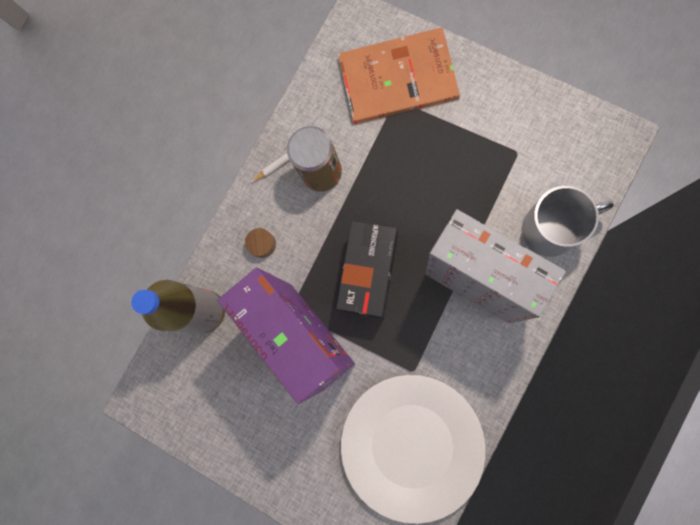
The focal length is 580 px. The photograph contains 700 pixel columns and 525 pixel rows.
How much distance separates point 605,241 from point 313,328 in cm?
96.9

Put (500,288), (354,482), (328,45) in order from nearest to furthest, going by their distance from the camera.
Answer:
(500,288) < (354,482) < (328,45)

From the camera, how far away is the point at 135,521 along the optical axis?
1.755 m

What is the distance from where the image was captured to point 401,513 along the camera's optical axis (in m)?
0.845

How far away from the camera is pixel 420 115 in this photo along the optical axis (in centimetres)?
93.6

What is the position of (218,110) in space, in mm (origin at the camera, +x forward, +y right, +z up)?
(1909, -430, 496)

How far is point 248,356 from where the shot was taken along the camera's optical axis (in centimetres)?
91.4

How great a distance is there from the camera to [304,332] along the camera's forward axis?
2.283ft

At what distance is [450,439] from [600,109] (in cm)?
55.8

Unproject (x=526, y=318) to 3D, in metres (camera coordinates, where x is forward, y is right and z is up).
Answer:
(0.728, 0.220, -0.069)

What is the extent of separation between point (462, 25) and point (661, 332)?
134.3 centimetres

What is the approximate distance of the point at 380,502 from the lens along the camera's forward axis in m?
0.850

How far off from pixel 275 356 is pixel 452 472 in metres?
0.346

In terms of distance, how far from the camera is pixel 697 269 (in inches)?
32.19

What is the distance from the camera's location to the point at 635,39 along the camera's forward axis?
1800 mm

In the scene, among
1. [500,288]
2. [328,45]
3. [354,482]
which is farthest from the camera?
[328,45]

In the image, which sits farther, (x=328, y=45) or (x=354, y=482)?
(x=328, y=45)

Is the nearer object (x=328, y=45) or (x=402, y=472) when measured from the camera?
(x=402, y=472)

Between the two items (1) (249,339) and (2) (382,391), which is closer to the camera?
(1) (249,339)

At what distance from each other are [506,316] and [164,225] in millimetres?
1346

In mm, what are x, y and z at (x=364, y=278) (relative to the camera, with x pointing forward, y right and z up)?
(838, 21, -23)

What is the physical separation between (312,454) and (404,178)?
0.448m

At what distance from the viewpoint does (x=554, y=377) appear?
4.106 feet
